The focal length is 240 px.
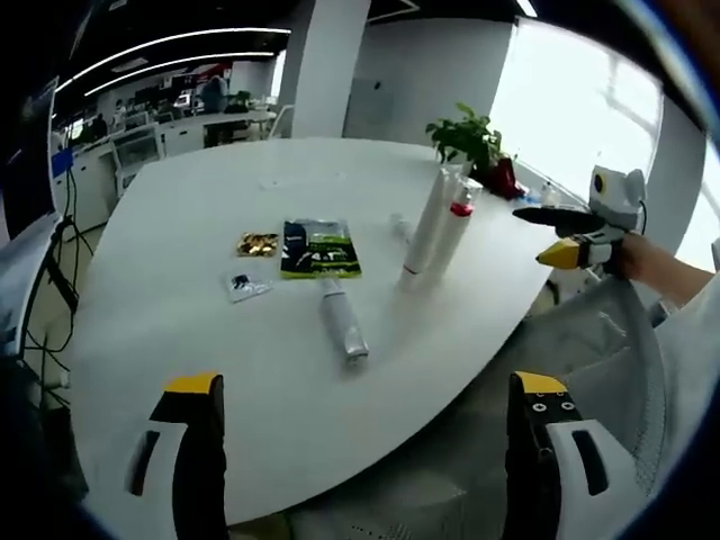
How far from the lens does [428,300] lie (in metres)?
0.339

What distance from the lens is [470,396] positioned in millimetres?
242

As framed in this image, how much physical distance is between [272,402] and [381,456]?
0.381 ft

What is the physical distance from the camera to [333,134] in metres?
2.791

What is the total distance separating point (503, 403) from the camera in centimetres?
22.9

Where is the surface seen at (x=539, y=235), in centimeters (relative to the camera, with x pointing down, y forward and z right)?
(-12.7, 69.9, 64.1)

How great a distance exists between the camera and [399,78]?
7.897ft

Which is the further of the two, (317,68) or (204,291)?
(317,68)

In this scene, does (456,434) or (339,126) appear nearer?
(456,434)

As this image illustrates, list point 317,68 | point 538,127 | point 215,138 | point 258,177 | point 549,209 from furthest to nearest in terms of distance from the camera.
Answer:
point 215,138
point 317,68
point 538,127
point 258,177
point 549,209

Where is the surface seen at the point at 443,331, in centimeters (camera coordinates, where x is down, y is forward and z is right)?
(8.2, 30.2, 10.6)

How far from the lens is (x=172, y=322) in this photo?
22.1 cm

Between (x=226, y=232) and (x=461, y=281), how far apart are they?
1.394 feet

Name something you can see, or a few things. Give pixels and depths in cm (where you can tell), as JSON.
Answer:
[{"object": "potted plant", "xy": [473, 141], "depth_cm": 83.7}, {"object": "dark green packet", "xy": [320, 249], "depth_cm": 38.0}, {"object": "small clear packet", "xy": [244, 286]}, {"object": "gold sachet", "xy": [259, 244], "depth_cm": 36.3}, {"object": "grey tube", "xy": [344, 321], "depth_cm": 25.3}, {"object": "white desk", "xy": [225, 338], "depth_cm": 23.1}]

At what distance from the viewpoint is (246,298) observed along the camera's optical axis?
0.918ft

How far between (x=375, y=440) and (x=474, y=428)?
117 mm

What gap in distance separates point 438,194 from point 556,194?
1539 millimetres

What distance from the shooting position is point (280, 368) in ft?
0.731
